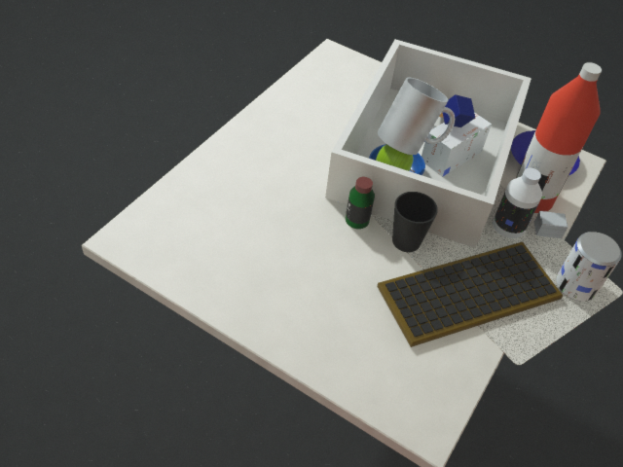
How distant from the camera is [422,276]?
1188 mm

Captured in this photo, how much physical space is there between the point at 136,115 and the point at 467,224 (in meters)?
1.901

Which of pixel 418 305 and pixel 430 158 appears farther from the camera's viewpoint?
pixel 430 158

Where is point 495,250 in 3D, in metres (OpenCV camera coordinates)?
(0.338, 0.031, 1.245)

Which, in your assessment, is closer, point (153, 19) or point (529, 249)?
point (529, 249)

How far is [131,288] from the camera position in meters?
2.221

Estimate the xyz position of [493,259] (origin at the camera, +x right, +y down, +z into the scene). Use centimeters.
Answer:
(32.8, 4.7, 122.7)

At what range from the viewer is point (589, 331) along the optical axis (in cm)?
225.1

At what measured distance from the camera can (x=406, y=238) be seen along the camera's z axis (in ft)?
3.968

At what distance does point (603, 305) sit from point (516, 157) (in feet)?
1.211

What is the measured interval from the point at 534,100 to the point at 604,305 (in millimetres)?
2042

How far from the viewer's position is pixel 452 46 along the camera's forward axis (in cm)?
327.9

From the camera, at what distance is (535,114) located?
117.46 inches

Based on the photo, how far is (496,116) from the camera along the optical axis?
4.928 feet

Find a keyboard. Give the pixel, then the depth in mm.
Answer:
(467, 293), 1172 mm

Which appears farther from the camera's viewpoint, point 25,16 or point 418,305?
point 25,16

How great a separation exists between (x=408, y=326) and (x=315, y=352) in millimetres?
160

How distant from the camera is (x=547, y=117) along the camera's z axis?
1.197 metres
